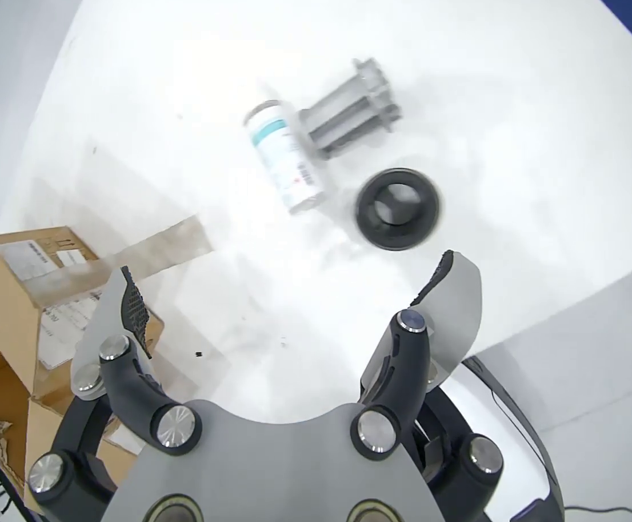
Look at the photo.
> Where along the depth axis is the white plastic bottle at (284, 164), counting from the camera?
About 8.7 inches
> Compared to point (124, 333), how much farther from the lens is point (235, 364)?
About 10.2 inches
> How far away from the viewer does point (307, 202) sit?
About 8.9 inches
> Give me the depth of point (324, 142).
About 8.1 inches
